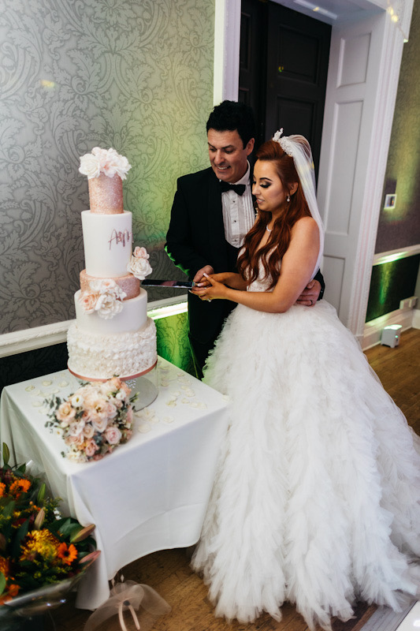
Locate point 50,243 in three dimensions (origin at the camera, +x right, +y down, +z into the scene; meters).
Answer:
(-0.74, -0.33, 2.01)

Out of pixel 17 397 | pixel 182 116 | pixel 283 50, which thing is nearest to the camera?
pixel 17 397

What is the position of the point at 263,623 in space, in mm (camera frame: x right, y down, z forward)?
(207, 1190, 1689)

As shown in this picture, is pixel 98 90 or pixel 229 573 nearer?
pixel 229 573

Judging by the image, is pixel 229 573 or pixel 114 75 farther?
pixel 114 75

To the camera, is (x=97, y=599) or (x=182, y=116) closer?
(x=97, y=599)

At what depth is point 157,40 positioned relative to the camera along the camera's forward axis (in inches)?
83.7

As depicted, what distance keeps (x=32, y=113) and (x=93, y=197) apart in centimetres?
60

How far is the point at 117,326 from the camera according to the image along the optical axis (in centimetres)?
161

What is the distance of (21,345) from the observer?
2.03 meters

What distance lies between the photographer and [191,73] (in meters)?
2.30

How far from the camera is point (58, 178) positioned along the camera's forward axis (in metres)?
1.96

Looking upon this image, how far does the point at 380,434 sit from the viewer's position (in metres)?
1.90

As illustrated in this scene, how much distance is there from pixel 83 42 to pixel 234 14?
35.3 inches

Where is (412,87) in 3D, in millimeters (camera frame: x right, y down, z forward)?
(1820, -2043, 3926)

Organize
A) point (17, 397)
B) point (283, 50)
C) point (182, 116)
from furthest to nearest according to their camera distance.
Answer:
point (283, 50) → point (182, 116) → point (17, 397)

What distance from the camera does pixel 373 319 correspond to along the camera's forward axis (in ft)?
14.4

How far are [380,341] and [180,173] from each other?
303 cm

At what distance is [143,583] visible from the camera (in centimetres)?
187

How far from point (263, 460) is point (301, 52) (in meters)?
2.99

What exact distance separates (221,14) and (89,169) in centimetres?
141

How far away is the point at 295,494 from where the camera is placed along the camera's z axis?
167 centimetres

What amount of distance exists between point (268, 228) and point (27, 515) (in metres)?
1.47
